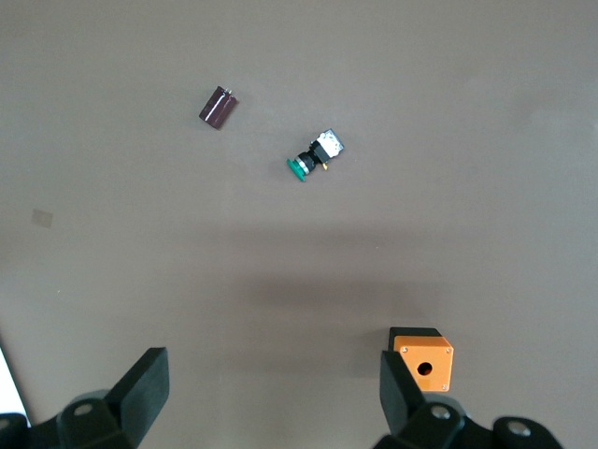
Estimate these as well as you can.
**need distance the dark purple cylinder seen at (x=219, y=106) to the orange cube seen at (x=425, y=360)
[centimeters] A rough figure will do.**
47 cm

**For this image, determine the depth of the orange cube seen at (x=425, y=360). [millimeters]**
523 mm

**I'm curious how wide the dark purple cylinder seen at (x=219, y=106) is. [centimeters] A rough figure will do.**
3 cm

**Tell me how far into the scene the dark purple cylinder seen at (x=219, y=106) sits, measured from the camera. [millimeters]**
496 mm

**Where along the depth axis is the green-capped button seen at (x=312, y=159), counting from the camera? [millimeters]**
510 mm

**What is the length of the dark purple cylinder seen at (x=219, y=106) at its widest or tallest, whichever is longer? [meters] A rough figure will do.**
0.05 m

